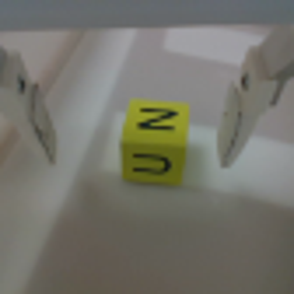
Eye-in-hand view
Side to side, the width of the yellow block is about 3.2 centimeters.
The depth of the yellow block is 20.0 centimeters.
